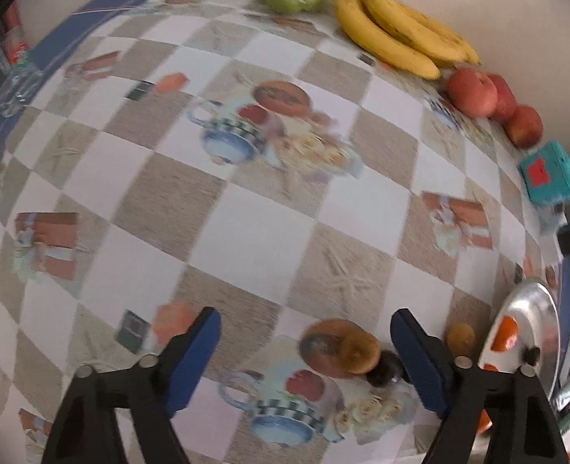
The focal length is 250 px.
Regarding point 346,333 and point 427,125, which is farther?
point 427,125

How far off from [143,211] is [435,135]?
0.910 feet

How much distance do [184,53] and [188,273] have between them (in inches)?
8.61

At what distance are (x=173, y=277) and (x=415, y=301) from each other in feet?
0.57

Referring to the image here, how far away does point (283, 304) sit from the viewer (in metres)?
0.15

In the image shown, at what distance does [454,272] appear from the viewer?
0.18m

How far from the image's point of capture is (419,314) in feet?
0.54

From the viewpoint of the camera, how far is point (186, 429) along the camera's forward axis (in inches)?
4.65

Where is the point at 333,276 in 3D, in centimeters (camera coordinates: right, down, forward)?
(3.2, 3.0, 16.3)

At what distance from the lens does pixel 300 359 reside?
0.14 meters

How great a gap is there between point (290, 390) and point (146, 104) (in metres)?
0.25

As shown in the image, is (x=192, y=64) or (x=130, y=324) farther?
(x=192, y=64)

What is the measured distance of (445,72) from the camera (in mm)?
270

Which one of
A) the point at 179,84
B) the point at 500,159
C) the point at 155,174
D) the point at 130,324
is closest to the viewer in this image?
the point at 130,324

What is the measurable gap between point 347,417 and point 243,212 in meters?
0.16

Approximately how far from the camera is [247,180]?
172mm

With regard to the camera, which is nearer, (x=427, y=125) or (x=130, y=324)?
(x=130, y=324)

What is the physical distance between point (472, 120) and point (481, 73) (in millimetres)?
73

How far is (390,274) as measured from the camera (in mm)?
171

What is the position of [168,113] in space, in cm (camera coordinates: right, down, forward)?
(-9.8, -9.8, 17.6)

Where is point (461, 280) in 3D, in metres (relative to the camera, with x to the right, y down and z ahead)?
(0.155, 0.042, 0.180)

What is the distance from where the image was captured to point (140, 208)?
0.15 meters

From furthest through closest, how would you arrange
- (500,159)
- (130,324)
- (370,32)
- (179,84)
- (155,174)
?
(500,159) > (370,32) > (179,84) > (155,174) > (130,324)
